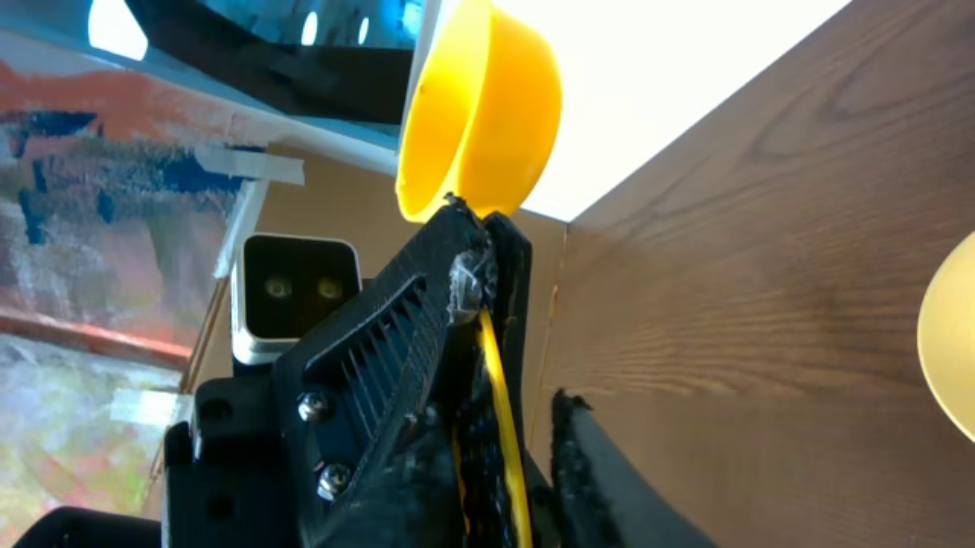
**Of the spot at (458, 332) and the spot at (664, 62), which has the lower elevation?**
The spot at (664, 62) is lower.

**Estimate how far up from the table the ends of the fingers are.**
The drop is 30.5 cm.

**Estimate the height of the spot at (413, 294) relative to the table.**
Its height is 32.4 cm.

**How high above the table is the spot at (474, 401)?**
It's 30.8 cm up.

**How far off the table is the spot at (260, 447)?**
It's 35.0 cm up.

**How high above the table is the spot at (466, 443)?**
It's 30.8 cm up.

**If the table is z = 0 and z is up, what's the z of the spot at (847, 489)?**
It's 0.0 cm up.

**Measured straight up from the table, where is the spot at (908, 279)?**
Its height is 0.0 cm.

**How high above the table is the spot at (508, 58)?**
Its height is 31.6 cm.

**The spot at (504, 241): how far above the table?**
It's 31.0 cm up.

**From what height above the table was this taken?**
The camera is at 33.1 cm.

